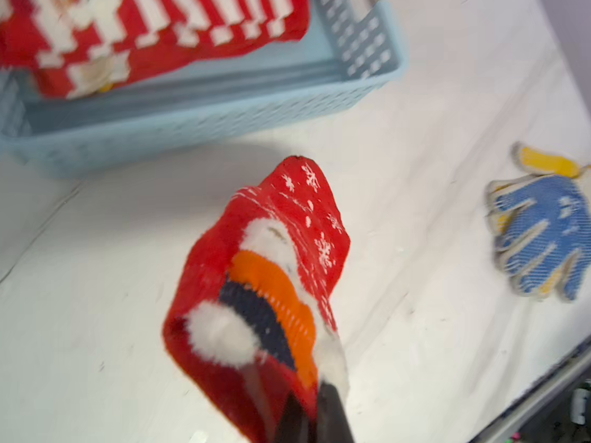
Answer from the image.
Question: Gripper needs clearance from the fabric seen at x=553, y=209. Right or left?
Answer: Left

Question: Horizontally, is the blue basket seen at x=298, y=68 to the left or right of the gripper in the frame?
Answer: Left

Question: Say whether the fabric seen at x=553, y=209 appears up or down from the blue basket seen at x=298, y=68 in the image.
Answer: Down

